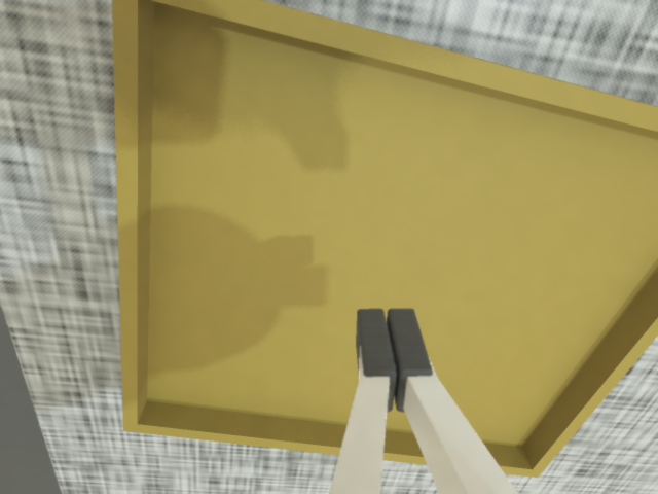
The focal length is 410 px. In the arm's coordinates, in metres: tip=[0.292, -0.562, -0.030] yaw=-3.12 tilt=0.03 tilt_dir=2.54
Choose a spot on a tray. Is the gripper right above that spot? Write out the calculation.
Tray: at (368, 214)
Where the gripper would land: (360, 219)
Error right in the picture ≈ 0.003 m
Error up in the picture ≈ 0.002 m
Picture right, in the arm's axes = (cos(yaw), sin(yaw)) = (cos(-3.12), sin(-3.12)) = (-1.000, -0.022)
Picture up, in the arm's axes = (-sin(yaw), cos(yaw)) = (0.022, -1.000)
Move = error right · picture right + error up · picture up = 0.003 · (-1.000, -0.022) + 0.002 · (0.022, -1.000) = (-0.003, -0.002) m
Target = tip + move = (0.292, -0.562) + (-0.003, -0.002) = (0.289, -0.564) m
Length of the move = √((-0.003)² + (-0.002)²) = 0.004 m
Lined up (within 0.02 m)? 0.004 < 0.02, so yes
